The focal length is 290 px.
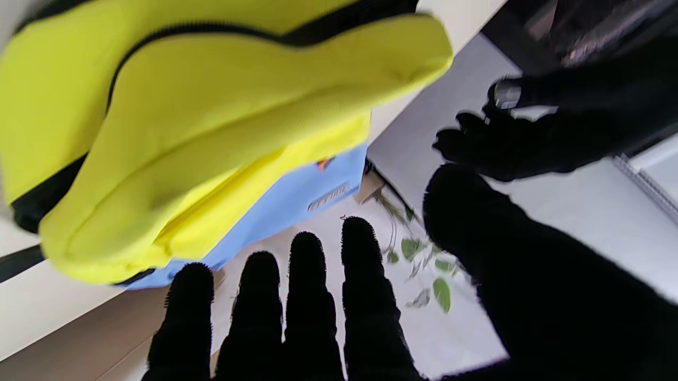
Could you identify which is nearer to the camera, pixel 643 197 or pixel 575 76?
pixel 575 76

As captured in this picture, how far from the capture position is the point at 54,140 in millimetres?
131

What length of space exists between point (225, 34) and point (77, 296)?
37.5cm

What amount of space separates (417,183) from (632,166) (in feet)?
1.833

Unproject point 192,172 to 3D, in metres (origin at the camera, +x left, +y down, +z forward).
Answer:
(0.057, -0.007, 0.122)

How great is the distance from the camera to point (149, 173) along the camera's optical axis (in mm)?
121

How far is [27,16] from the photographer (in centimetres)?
11.3

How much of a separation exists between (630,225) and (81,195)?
3.613 ft

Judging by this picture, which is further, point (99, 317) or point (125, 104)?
point (99, 317)

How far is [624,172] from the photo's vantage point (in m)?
0.732

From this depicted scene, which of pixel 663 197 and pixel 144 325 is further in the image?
pixel 663 197

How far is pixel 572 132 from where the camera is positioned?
0.190 meters

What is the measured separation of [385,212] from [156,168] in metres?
0.877

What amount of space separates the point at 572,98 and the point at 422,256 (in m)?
0.785

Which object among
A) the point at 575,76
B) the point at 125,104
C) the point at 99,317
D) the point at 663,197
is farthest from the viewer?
the point at 663,197

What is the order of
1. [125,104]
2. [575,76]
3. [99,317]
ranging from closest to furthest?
[125,104], [575,76], [99,317]

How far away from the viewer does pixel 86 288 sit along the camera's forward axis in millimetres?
334

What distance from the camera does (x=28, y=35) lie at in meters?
0.110

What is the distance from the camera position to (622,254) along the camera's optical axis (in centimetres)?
76.7

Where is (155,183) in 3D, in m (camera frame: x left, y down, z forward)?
(0.072, -0.003, 0.121)

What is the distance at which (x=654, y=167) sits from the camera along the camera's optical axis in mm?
708

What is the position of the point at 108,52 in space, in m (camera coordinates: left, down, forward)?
(0.094, -0.059, 0.122)

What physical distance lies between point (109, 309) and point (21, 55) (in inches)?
19.02
